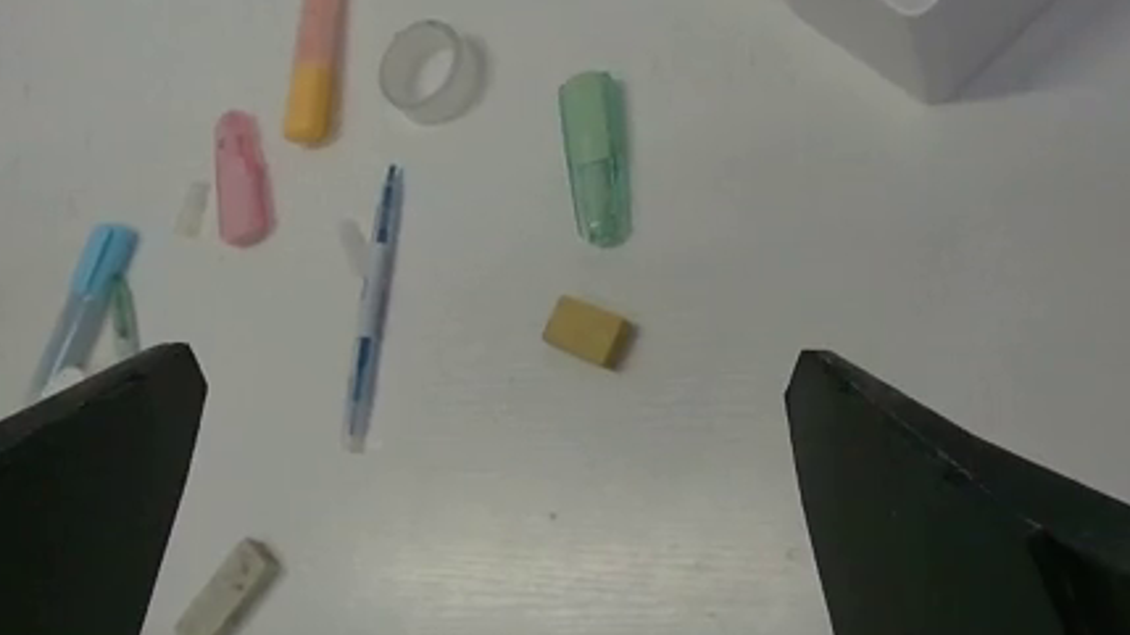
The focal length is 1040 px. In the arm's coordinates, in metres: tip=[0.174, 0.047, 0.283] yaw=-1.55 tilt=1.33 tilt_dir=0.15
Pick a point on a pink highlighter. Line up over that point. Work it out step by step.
Pink highlighter: pixel (238, 167)
Going straight down, the gripper lands at: (851, 574)
Offset right in the picture ~ -0.296 m
Offset up in the picture ~ 0.223 m
Picture right, in the arm's axes = (cos(yaw), sin(yaw)) = (cos(-1.55), sin(-1.55)) = (0.021, -1.000)
Picture up, in the arm's axes = (-sin(yaw), cos(yaw)) = (1.000, 0.021)
Move = offset right * picture right + offset up * picture up = -0.296 * (0.021, -1.000) + 0.223 * (1.000, 0.021) = (0.217, 0.301) m
New position = tip + move = (0.174, 0.047) + (0.217, 0.301) = (0.391, 0.348) m
Distance to move = sqrt(0.217**2 + 0.301**2) = 0.371 m
Already lined up (within 0.02 m)? 0.371 >= 0.02, so no
